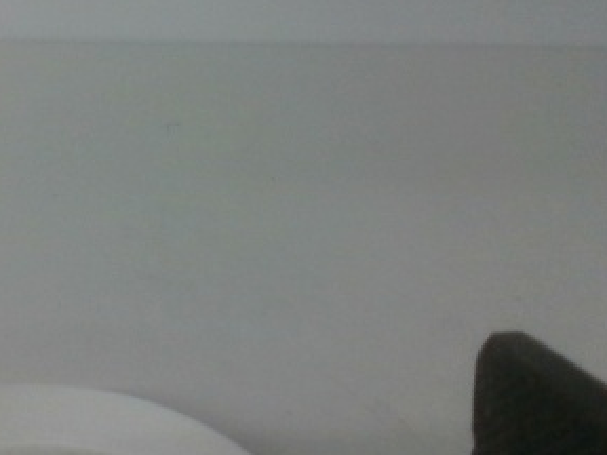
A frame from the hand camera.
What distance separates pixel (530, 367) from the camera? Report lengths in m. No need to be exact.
0.11 meters
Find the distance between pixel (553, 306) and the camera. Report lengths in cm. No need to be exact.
42 centimeters
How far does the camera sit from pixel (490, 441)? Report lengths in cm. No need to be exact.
12 centimeters
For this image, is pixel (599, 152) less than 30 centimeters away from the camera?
no
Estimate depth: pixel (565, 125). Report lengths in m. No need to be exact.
0.59 meters
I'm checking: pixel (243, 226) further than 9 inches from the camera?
yes
